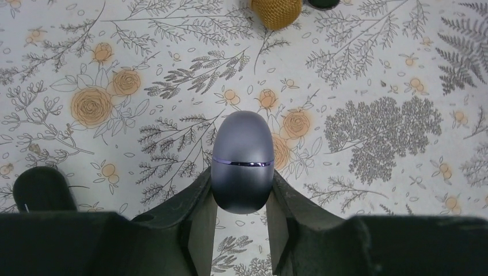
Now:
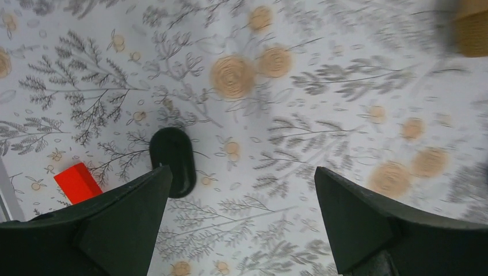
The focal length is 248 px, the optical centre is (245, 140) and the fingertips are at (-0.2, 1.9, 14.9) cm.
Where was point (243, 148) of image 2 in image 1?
[120, 166]
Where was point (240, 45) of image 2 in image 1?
[91, 77]
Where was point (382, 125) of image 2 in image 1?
[240, 104]
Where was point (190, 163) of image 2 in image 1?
[68, 200]
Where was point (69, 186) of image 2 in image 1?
out of view
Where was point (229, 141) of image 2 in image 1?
[105, 164]
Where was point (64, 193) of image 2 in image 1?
out of view
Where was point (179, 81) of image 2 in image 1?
[42, 124]
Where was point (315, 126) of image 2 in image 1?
[180, 125]
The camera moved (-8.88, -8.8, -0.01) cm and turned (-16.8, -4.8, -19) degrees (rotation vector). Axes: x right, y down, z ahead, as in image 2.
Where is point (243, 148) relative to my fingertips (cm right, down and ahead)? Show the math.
Match in image 1: (120, 166)
Lens distortion: small
With the camera's turn undone = (120, 166) rotated by (16.8, 4.8, 19) degrees = (151, 55)
Disparity in y = 55 - 148 = -93 px
Pixels from centre = 55 - 140 = -85 px
Depth = (focal length · move down - pixels from centre · move ahead) / disparity = (248 · (-8.8) - (-85) · (-0.01)) / (-93) = (-2182.4 - 0.85) / (-93) = -2183.25 / (-93) = 23.5 cm
Right of the camera = (x - centre x) · depth / focal length = (243 - 245) · 23.5 / 248 = -0.2 cm
Down from the camera = (y - centre y) · depth / focal length = (148 - 140) · 23.5 / 248 = 0.8 cm
From the fingertips = (right, down, depth) - fingertips = (-0.2, 0.8, 23.5) - (-0.2, 1.9, 14.9) = (0.0, -1.1, 8.6) cm
Would the fingertips close on that exact spot? no
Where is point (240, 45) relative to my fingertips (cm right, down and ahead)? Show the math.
Match in image 1: (91, 77)
Lens distortion: small
With the camera's turn undone = (91, 77) rotated by (16.8, 4.8, 19) degrees = (141, -55)
Disparity in y = -55 - 45 = -100 px
Pixels from centre = -55 - 140 = -195 px
Depth = (focal length · move down - pixels from centre · move ahead) / disparity = (248 · (-8.8) - (-195) · (-0.01)) / (-100) = (-2182.4 - 1.95) / (-100) = -2184.35 / (-100) = 21.8 cm
Right of the camera = (x - centre x) · depth / focal length = (240 - 245) · 21.8 / 248 = -0.4 cm
Down from the camera = (y - centre y) · depth / focal length = (45 - 140) · 21.8 / 248 = -8.4 cm
From the fingertips = (right, down, depth) - fingertips = (-0.4, -8.4, 21.8) - (-0.2, 1.9, 14.9) = (-0.2, -10.3, 6.9) cm
Would the fingertips close on that exact spot? no
